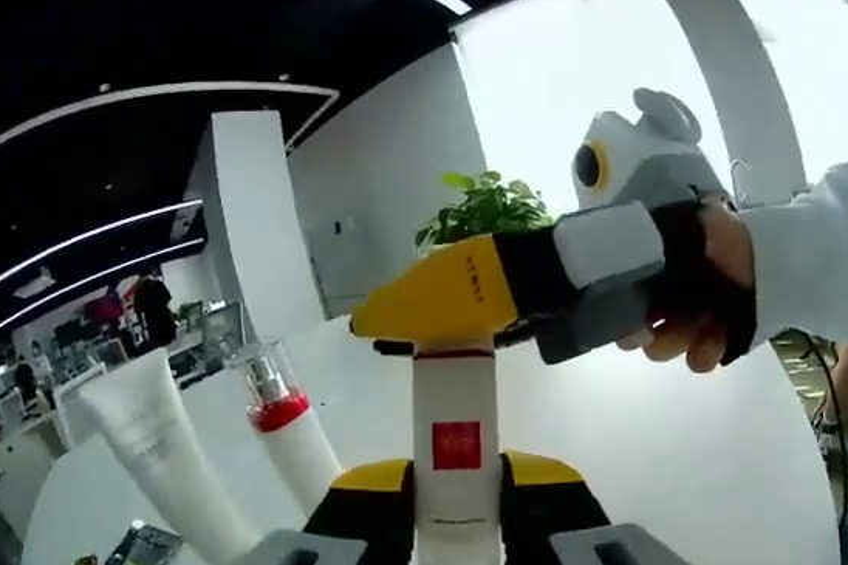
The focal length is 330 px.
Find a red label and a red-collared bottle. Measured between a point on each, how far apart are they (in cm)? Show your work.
Red label: at (457, 452), depth: about 9.2 cm
Red-collared bottle: at (280, 429), depth: about 16.6 cm
Gap across the image: about 10.6 cm
Depth gap = 16.6 - 9.2 = 7.4 cm
Total distance = sqrt(gap across the image^2 + depth gap^2) = sqrt(10.6^2 + 7.4^2) = 12.9 cm
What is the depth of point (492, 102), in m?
2.180
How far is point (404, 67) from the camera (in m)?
2.378
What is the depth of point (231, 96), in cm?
195.3
